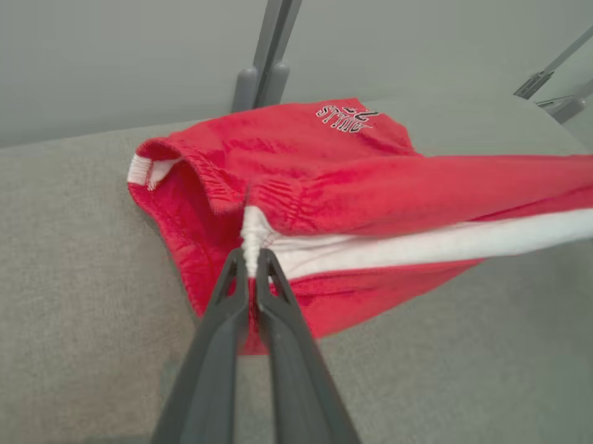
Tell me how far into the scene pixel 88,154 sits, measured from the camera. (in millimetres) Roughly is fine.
238 millimeters or so.

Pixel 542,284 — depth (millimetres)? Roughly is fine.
It's about 340 millimeters away.

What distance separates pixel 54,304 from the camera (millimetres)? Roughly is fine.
It's roughly 168 millimeters from the lens.

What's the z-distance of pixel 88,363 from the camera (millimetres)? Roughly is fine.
That's 157 millimeters.

